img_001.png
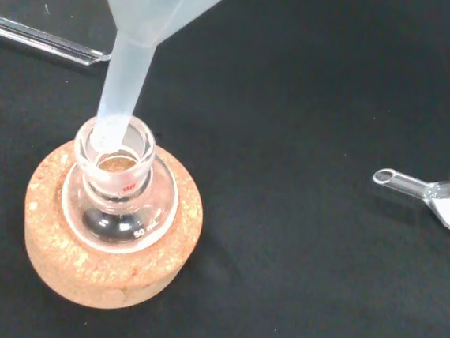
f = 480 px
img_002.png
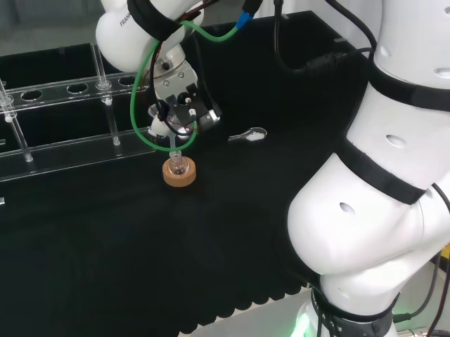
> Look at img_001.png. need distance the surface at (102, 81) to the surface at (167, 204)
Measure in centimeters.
11.3 centimeters
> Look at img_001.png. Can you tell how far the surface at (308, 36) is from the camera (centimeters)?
39.2 centimeters
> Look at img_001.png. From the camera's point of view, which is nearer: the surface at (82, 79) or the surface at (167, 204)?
The surface at (167, 204)
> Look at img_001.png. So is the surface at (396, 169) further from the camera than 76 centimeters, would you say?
No
